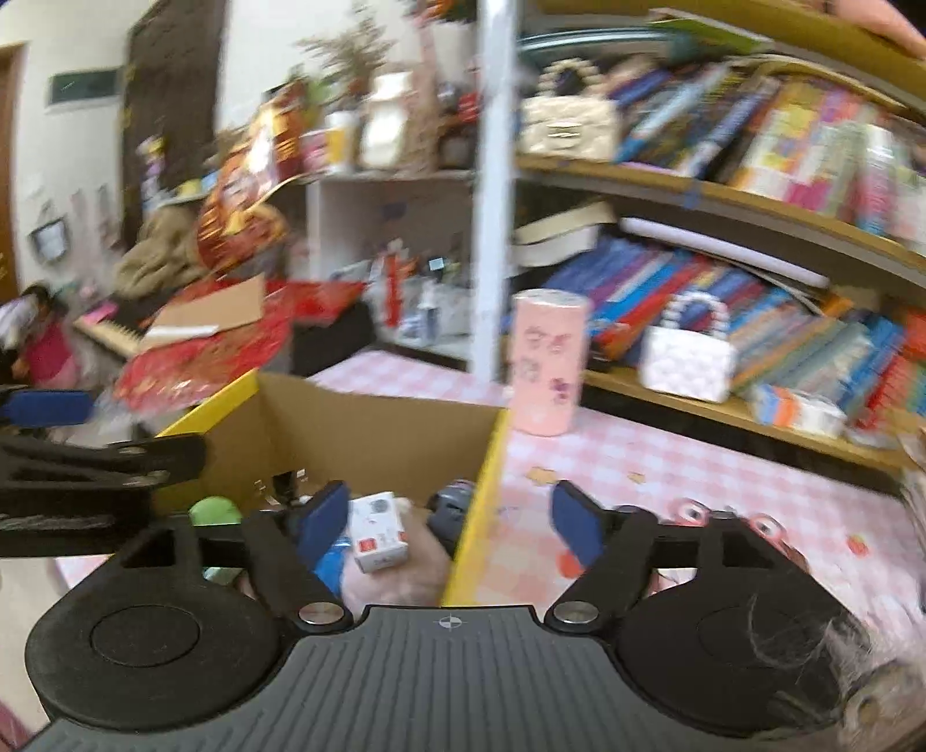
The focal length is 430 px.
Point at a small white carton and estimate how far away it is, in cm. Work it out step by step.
Position in the image: (379, 530)
Edges: (349, 539), (404, 525)
Apparent span = sqrt((404 - 349)**2 + (539 - 525)**2) = 57 px
Physical span ~ 3.4 cm
Depth = focal length * physical span / apparent span = 430 * 3.4 / 57 = 25.6 cm
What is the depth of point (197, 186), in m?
1.011
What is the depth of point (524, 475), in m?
0.441
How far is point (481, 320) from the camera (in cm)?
62.1
